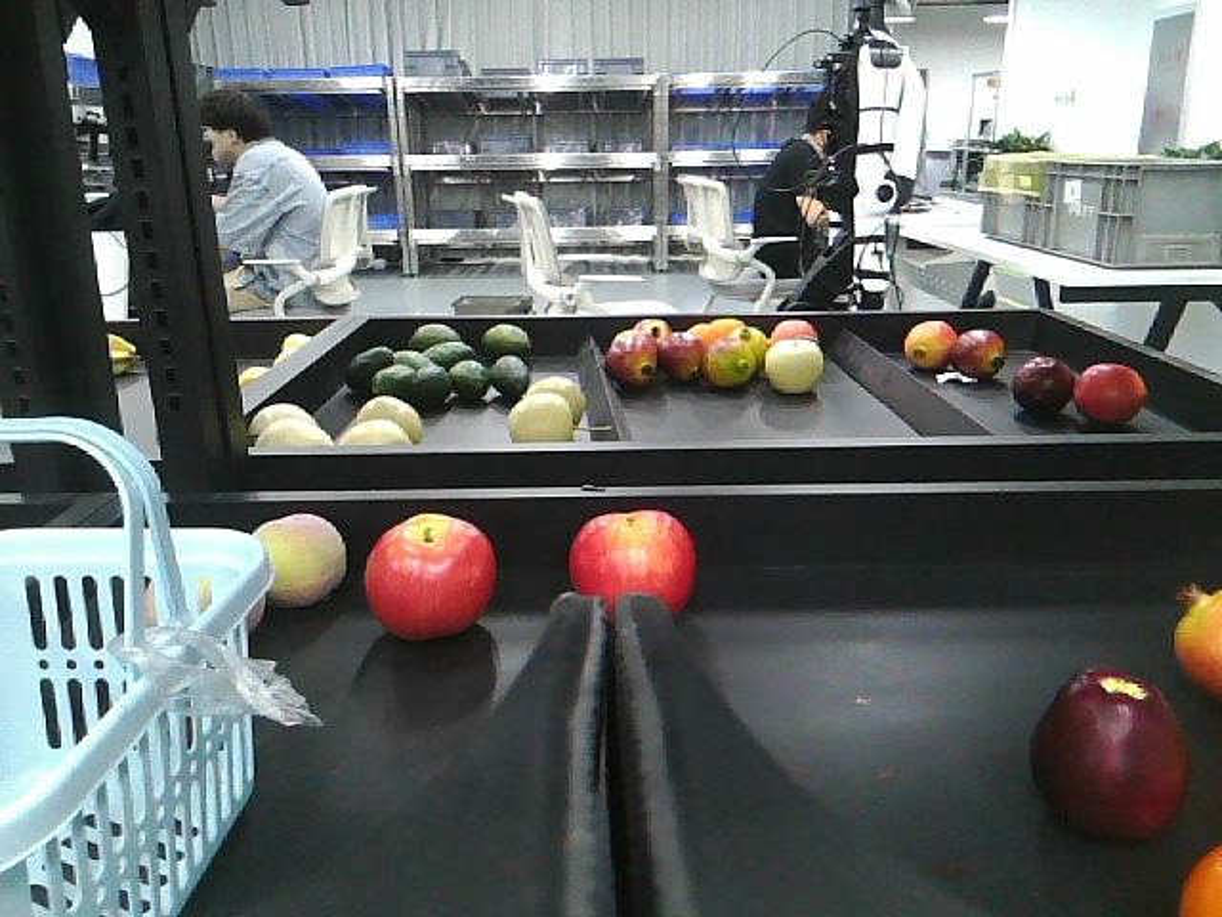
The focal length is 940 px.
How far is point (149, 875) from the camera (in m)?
0.419
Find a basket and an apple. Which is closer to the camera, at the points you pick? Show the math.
Basket: at (125, 788), depth ≈ 38.9 cm
Apple: at (430, 568), depth ≈ 68.2 cm
Comparison: 38.9 < 68.2
Answer: basket
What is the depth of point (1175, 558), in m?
0.820
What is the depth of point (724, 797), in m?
0.073
